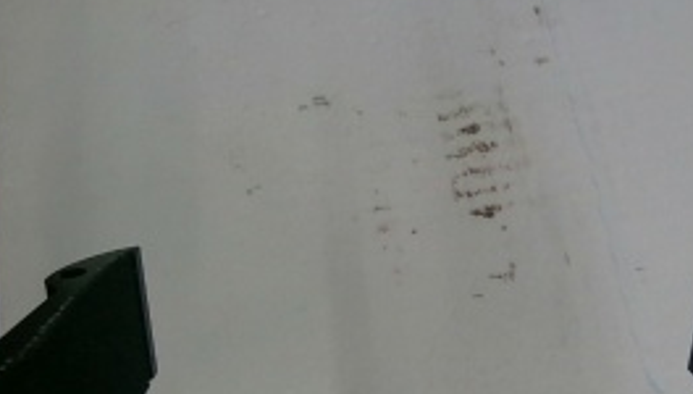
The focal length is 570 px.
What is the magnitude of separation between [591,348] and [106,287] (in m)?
0.256

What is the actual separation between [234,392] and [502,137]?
0.188 m

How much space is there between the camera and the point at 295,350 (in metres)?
0.267

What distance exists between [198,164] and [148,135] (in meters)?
0.030

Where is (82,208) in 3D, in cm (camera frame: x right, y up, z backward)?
(-12.8, -0.6, -27.9)

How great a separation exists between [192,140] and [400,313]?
0.136 metres

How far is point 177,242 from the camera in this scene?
278 mm

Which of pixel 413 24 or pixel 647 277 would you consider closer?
pixel 647 277

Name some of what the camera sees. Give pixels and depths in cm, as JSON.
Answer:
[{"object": "white sheet", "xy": [329, 376], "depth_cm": 26.5}]

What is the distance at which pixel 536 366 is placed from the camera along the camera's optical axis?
0.273 meters

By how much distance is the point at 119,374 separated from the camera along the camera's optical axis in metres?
0.087

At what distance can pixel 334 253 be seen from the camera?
28.2 centimetres

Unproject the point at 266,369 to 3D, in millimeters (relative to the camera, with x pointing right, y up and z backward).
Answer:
(-37, -81, -264)

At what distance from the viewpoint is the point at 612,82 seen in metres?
0.320

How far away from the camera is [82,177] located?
28.4 centimetres

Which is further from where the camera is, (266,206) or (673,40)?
(673,40)

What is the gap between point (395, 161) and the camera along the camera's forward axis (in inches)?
11.72

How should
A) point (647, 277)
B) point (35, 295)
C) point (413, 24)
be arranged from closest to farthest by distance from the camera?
point (35, 295), point (647, 277), point (413, 24)
